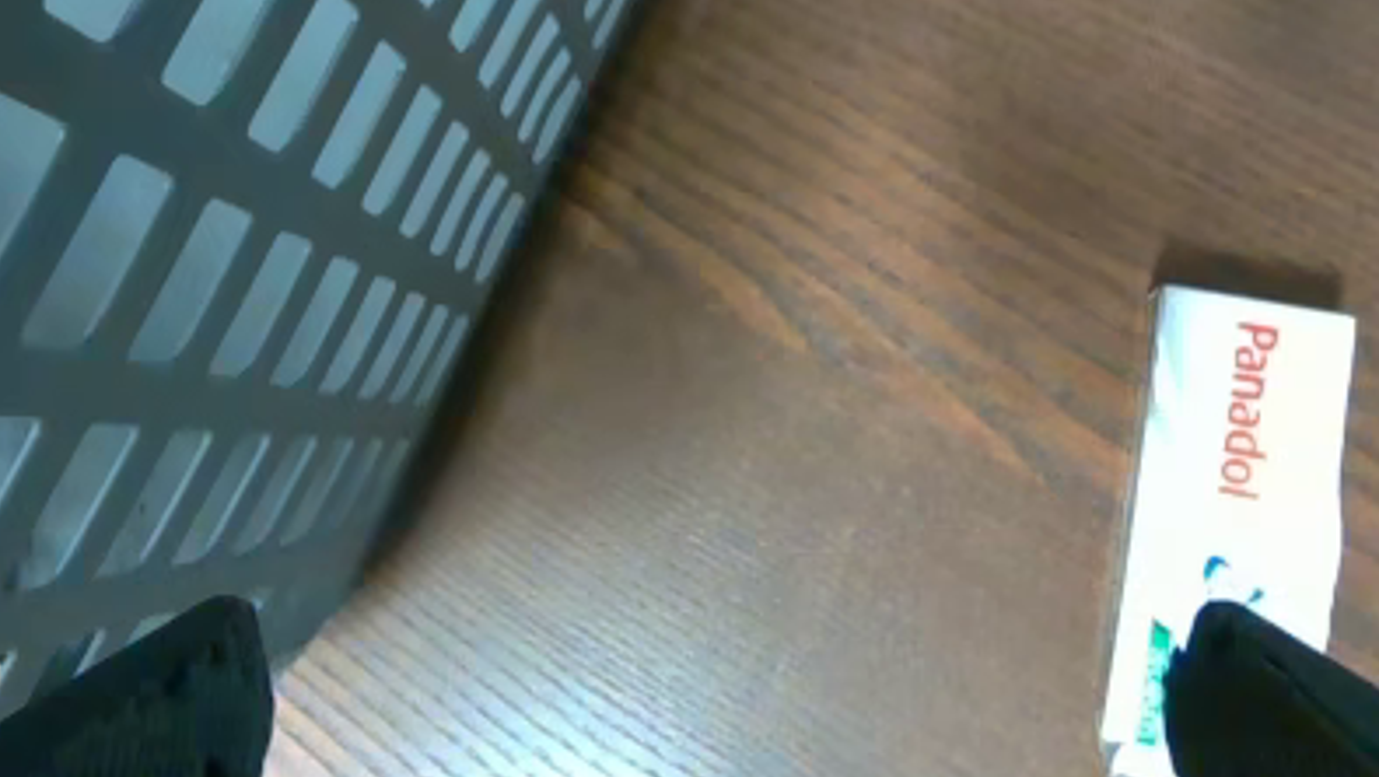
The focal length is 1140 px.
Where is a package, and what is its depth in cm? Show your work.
Pixel: (1233, 502)
Endpoints: (1128, 531), (1340, 557)
Size in pixels = √((1340 - 1128)² + (557 - 531)²) = 214 px
Actual size ≈ 5.4 cm
Distance = focal length × actual size / size in pixels = 1140 × 5.4 / 214 = 28.8 cm
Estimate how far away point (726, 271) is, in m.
0.35
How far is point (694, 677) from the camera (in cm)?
32.8
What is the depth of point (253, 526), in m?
0.26
